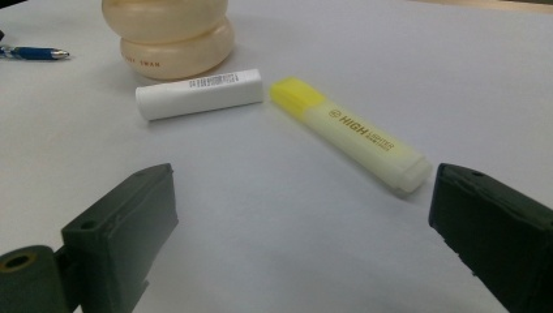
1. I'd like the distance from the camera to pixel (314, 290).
around 11.8 centimeters
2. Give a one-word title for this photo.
Stationery
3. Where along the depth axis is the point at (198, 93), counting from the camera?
around 19.7 centimeters
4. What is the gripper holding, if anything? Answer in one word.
Nothing
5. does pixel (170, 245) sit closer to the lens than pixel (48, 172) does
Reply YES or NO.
YES
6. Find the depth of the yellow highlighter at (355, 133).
around 16.4 centimeters
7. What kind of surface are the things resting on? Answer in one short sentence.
They are resting on a plain, pale tabletop.
